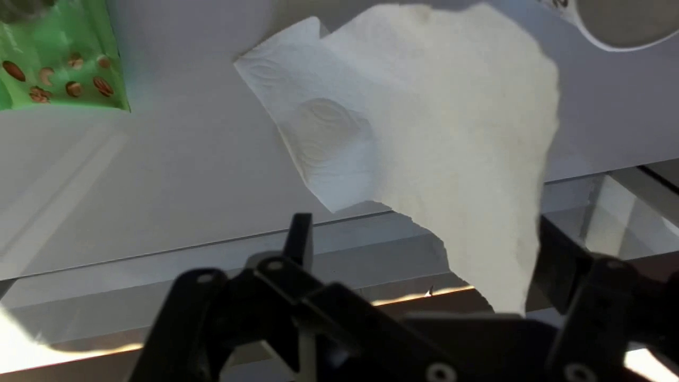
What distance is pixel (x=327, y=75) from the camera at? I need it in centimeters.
approx. 30.7 centimeters
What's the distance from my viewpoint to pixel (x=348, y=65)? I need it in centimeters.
approx. 29.6 centimeters
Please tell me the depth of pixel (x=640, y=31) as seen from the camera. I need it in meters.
approx. 0.199 meters
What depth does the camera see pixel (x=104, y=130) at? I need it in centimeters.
approx. 32.1 centimeters
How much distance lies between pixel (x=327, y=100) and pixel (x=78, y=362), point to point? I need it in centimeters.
approx. 41.6 centimeters
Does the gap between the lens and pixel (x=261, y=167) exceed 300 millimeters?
yes
